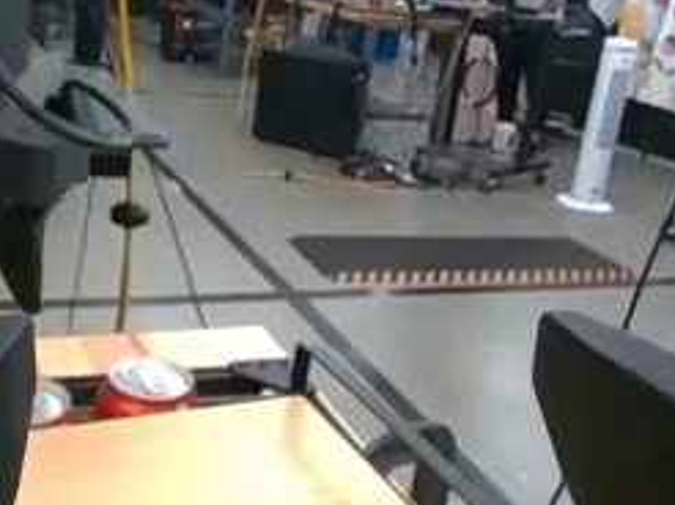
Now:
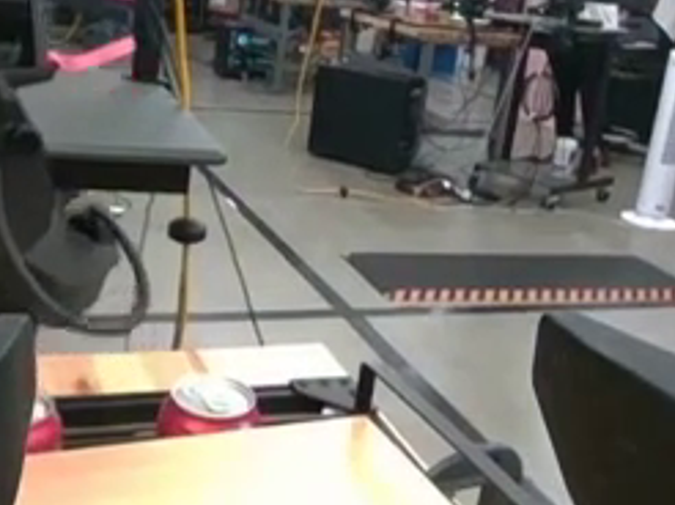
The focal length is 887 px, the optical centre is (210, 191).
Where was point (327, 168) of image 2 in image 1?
[272, 152]
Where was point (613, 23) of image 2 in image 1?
[550, 10]
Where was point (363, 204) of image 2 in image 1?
[307, 187]
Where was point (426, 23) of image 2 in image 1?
[370, 8]
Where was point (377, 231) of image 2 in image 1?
[320, 214]
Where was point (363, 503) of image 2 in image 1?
[298, 481]
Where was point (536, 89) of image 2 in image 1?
[476, 74]
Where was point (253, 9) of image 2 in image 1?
out of view
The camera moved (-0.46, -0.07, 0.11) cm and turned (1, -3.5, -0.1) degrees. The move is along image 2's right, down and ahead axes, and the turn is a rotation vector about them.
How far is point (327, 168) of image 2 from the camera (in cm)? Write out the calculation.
Match in image 1: (272, 152)
Lens distortion: small
With the camera's turn undone = (272, 152) rotated by (-1, 3.5, 0.1) degrees = (327, 167)
Disparity in y = 167 − 168 = -1 px, too small to triangulate
Depth ≈ 476.1 cm
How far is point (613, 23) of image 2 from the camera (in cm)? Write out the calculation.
Match in image 1: (550, 10)
Lens distortion: small
With the camera's turn undone = (550, 10) rotated by (-1, 3.5, 0.1) degrees = (613, 22)
Disparity in y = 22 − 23 = -1 px, too small to triangulate
Depth ≈ 430.6 cm
